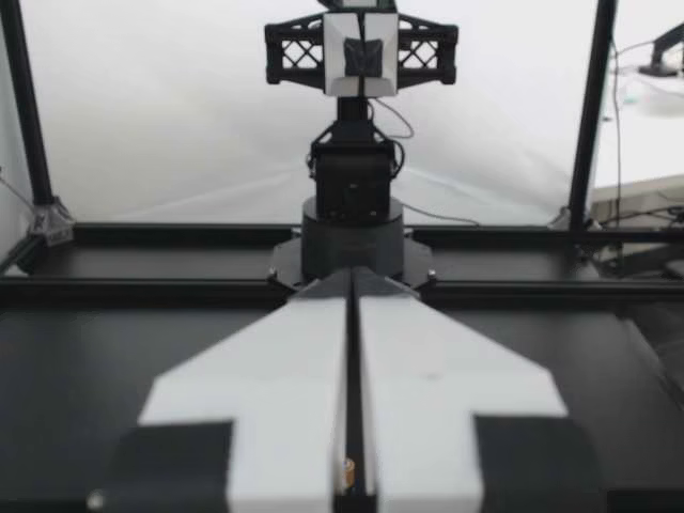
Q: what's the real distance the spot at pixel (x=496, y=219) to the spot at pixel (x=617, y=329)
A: About 30.1 centimeters.
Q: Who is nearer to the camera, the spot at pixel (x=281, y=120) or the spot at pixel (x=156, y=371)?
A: The spot at pixel (x=156, y=371).
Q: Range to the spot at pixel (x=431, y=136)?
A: About 94.0 centimeters.
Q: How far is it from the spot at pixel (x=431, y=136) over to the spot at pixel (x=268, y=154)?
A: About 22.7 centimeters.
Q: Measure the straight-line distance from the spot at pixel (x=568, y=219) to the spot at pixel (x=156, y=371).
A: About 59.6 centimeters.
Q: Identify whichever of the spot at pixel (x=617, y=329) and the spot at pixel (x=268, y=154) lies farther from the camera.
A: The spot at pixel (x=268, y=154).
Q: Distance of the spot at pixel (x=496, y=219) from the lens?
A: About 98.8 centimeters.
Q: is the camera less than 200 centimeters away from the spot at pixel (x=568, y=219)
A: Yes.
